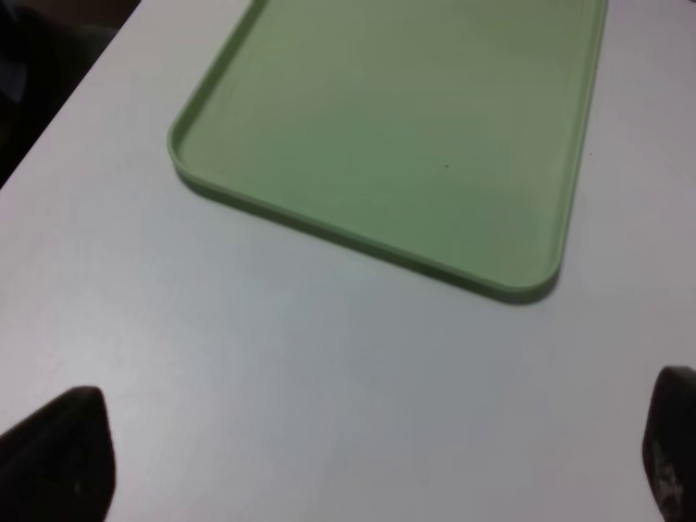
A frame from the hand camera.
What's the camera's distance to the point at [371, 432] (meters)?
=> 0.352
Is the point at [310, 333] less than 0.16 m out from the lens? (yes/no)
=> no
